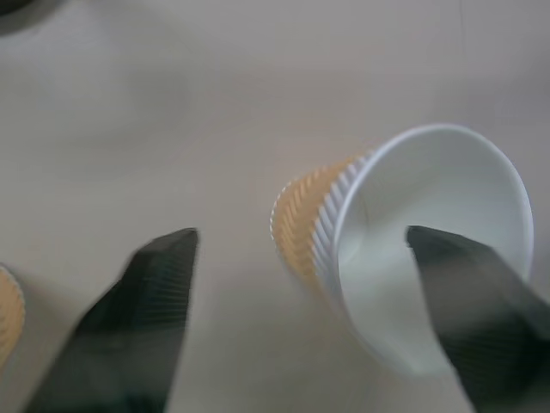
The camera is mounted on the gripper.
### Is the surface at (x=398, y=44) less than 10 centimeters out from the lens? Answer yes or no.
No.

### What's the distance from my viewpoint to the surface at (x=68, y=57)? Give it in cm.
13.7 centimeters.

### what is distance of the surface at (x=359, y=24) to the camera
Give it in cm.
18.2 centimeters.

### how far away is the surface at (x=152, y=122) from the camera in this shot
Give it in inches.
5.9 inches.

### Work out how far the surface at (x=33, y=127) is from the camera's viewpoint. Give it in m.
0.135 meters.

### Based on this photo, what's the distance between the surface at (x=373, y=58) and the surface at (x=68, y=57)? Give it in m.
0.150 meters.

